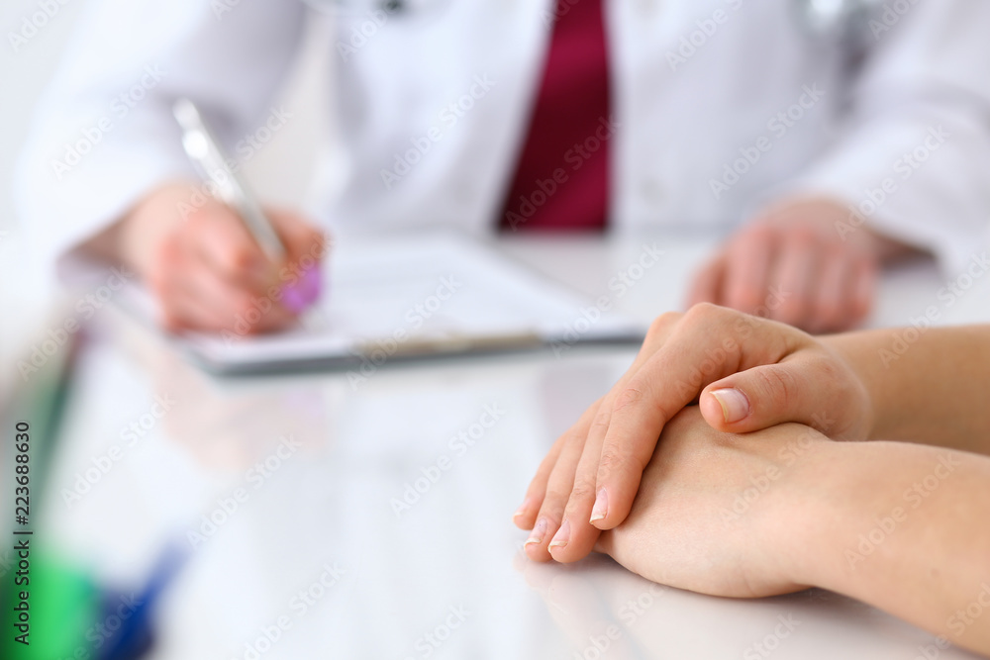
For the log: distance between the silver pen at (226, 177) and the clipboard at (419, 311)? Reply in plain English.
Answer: ~0.122 metres
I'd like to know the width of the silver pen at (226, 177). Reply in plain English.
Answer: Maybe 0.012 metres.
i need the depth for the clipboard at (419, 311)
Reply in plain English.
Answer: The depth is 0.785 metres.
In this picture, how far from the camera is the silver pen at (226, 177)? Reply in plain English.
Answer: 0.794 metres.
